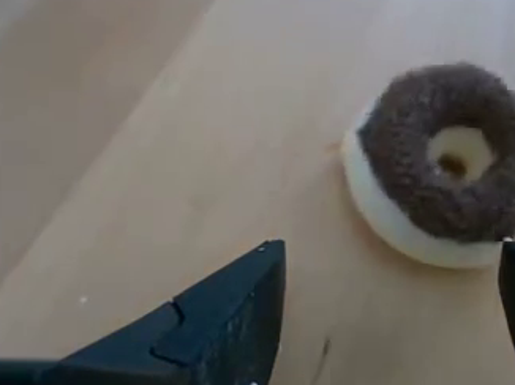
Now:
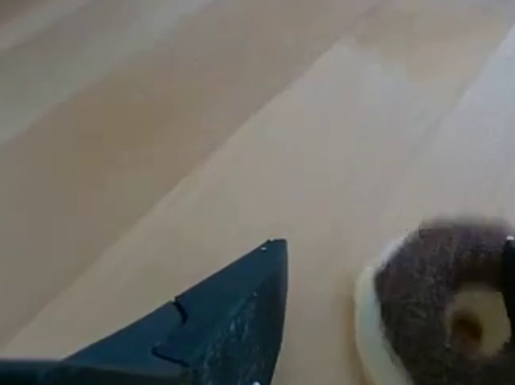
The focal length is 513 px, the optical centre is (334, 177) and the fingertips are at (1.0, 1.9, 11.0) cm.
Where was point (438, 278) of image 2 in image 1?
[418, 123]
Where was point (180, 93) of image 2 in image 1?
out of view
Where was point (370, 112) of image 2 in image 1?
out of view
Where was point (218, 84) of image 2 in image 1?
out of view
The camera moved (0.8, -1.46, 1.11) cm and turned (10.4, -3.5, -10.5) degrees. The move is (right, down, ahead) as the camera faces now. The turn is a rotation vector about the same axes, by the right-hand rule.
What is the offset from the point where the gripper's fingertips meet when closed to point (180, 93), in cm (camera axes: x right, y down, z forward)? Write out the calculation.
Same point in image 1: out of view, so can't triangulate
Depth ≈ 16.6 cm
Right of the camera = (x - centre x) · depth / focal length = (180 - 334) · 16.6 / 513 = -5.0 cm
Down from the camera = (y - centre y) · depth / focal length = (93 - 177) · 16.6 / 513 = -2.7 cm
From the fingertips = (right, down, depth) - fingertips = (-5.0, -2.7, 16.6) - (1.0, 1.9, 11.0) = (-6.0, -4.6, 5.6) cm
If I closed now, would that point be between the fingertips? no
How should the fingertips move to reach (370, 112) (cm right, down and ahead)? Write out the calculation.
Same point in image 1: out of view, so can't triangulate
Depth ≈ 17.1 cm
Right of the camera = (x - centre x) · depth / focal length = (370 - 334) · 17.1 / 513 = 1.2 cm
Down from the camera = (y - centre y) · depth / focal length = (112 - 177) · 17.1 / 513 = -2.2 cm
From the fingertips = (right, down, depth) - fingertips = (1.2, -2.2, 17.1) - (1.0, 1.9, 11.0) = (0.2, -4.1, 6.1) cm
If I closed now, would that point be between the fingertips? no
